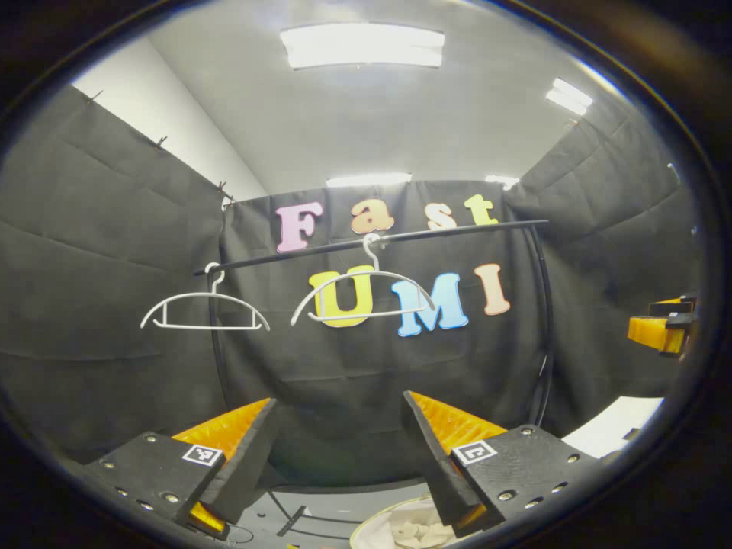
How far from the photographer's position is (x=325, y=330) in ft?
3.689

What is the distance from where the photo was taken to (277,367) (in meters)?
1.033

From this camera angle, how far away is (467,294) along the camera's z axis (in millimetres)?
1177

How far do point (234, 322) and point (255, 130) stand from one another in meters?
1.987

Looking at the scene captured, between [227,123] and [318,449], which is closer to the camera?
[318,449]

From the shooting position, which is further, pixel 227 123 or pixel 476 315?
pixel 227 123

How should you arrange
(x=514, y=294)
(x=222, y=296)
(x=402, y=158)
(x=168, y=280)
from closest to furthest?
(x=222, y=296)
(x=168, y=280)
(x=514, y=294)
(x=402, y=158)

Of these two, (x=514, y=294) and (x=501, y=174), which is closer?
(x=514, y=294)

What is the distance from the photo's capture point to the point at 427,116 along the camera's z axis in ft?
5.920

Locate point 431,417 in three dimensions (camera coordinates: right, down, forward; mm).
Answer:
(46, 104, 129)

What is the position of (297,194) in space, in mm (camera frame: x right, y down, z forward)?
(-421, -585, 1431)

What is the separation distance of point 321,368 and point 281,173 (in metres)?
2.412

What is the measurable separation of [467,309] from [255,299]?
3.562 feet

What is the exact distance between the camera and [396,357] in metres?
1.087

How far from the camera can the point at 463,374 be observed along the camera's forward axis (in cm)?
104.8

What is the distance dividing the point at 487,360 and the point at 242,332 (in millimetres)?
1256

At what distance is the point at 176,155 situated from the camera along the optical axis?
0.971 metres

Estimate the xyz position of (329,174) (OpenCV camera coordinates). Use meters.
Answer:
(-0.388, -1.316, 2.577)

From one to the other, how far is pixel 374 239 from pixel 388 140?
215.6cm

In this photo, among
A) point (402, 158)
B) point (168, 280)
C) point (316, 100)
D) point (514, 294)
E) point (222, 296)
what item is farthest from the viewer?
point (402, 158)

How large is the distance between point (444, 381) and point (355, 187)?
4.410ft

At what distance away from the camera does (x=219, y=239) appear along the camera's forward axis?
1280 mm

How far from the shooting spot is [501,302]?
113.7 cm
